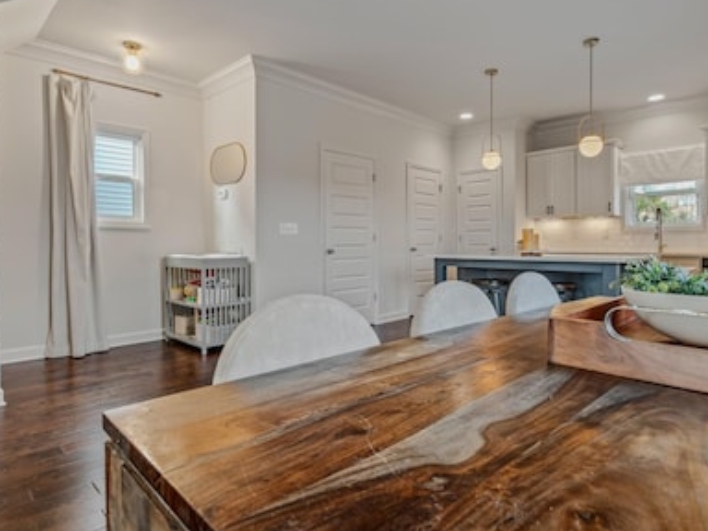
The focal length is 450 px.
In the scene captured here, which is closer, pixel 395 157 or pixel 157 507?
pixel 157 507

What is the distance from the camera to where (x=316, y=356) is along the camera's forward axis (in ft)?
3.62

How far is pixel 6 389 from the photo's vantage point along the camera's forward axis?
315 cm

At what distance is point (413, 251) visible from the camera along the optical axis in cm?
582

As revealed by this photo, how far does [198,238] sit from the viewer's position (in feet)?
16.0

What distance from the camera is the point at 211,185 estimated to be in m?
4.79

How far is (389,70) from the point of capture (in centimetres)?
434

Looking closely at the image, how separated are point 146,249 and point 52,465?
2.76m

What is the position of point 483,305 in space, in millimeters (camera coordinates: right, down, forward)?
(498, 147, 1706)

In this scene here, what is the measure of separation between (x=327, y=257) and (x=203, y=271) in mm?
1320

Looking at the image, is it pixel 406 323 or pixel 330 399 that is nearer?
pixel 330 399

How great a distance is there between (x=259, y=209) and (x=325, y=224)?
31.5 inches

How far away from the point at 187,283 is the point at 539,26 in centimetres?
371

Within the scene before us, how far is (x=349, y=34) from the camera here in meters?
3.60

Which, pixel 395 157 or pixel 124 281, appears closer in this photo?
pixel 124 281

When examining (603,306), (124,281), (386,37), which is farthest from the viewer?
(124,281)

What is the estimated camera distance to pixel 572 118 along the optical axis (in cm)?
580

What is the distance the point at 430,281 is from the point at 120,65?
4174 millimetres

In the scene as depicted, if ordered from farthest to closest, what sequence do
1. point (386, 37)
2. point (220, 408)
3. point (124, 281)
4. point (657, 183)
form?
point (657, 183), point (124, 281), point (386, 37), point (220, 408)

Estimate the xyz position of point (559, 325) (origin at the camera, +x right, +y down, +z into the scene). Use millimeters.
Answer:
(429, 122, 929)

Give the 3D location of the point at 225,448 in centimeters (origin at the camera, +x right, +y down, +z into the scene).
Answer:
(-16, 23, 59)

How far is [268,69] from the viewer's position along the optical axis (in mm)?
4190

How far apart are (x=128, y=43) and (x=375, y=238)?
3.02m
